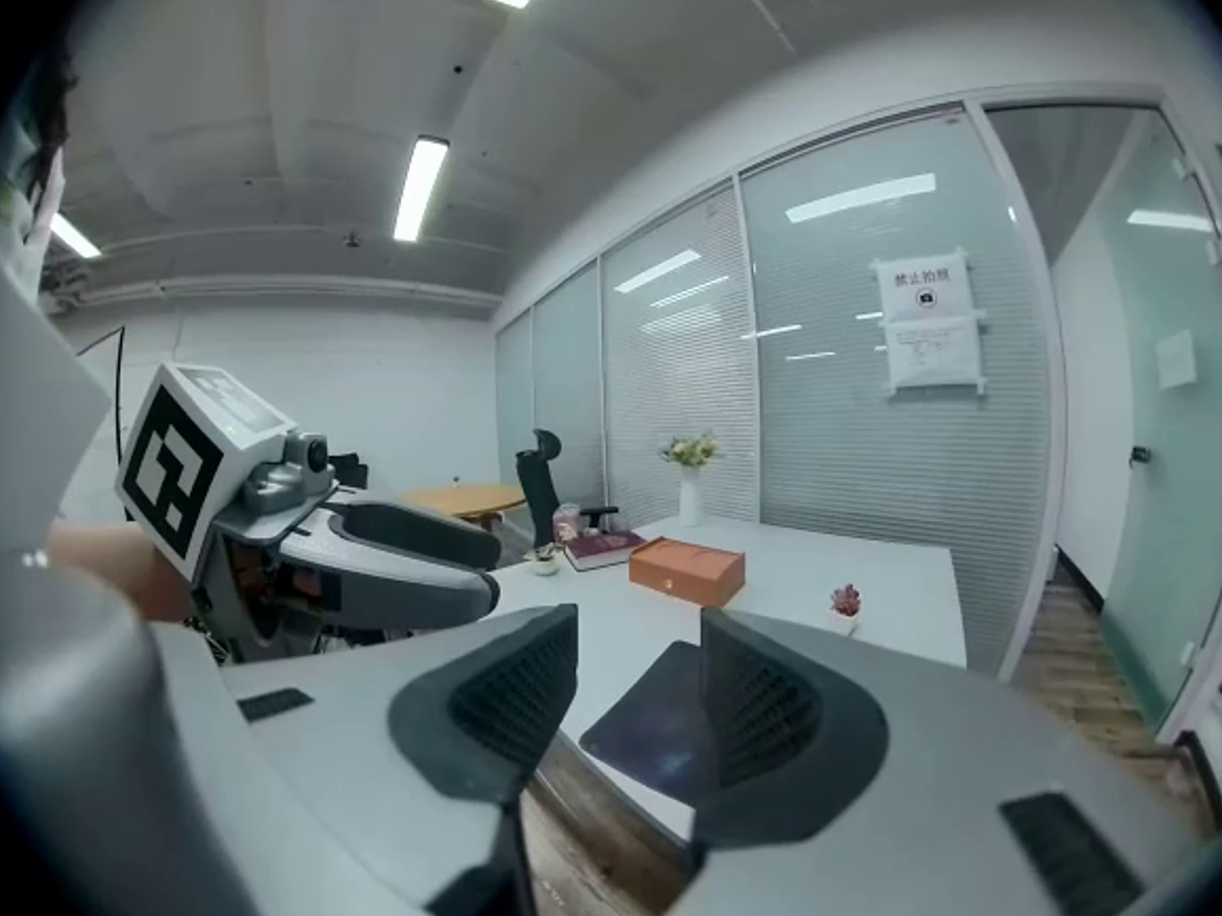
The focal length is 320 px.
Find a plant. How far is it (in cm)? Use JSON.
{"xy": [691, 452], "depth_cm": 114.8}
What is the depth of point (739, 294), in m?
1.323
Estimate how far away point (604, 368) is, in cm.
204.8
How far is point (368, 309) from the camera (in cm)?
270.3
